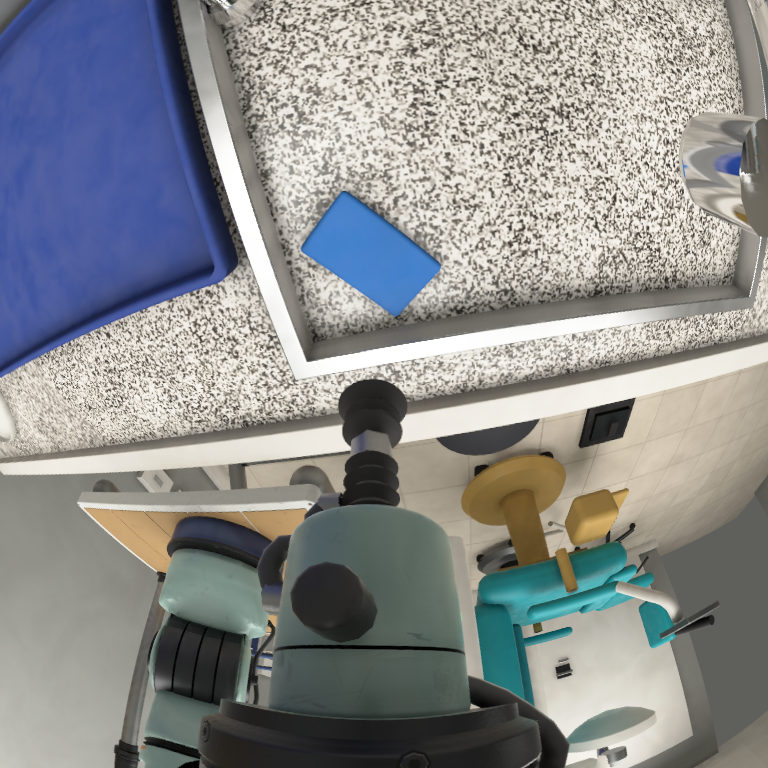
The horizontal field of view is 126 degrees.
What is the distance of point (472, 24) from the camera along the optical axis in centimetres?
15.2

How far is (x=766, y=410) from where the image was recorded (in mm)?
1687

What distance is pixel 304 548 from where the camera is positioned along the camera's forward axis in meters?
0.065

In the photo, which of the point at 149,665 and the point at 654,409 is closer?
the point at 149,665

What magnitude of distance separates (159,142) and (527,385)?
41.1cm

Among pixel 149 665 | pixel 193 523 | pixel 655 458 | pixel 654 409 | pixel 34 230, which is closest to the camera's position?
pixel 34 230

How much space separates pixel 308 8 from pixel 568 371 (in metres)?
0.414

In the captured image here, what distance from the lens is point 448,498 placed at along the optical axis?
6.505 feet

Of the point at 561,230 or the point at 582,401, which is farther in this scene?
the point at 582,401

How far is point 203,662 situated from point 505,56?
2.058 feet

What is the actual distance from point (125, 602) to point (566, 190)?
166.9 cm

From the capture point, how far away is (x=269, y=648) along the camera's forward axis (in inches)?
68.78

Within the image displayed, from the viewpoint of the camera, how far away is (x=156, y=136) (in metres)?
0.187

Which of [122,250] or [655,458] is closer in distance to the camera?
[122,250]

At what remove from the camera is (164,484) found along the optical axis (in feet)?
4.291

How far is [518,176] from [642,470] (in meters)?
2.567

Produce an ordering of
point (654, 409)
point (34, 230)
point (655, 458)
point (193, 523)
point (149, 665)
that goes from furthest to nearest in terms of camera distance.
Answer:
point (655, 458) > point (654, 409) > point (193, 523) > point (149, 665) > point (34, 230)

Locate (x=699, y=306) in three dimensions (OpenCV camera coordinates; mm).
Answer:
(328, -81, 251)

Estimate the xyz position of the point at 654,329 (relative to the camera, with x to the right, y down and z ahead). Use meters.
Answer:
(0.304, -0.061, 0.306)

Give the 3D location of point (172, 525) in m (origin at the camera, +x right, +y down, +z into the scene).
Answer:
(-0.307, 0.205, 0.412)

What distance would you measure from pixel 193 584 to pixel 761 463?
4954 millimetres

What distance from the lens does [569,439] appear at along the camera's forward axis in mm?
1711

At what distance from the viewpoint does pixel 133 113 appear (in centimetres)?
17.0
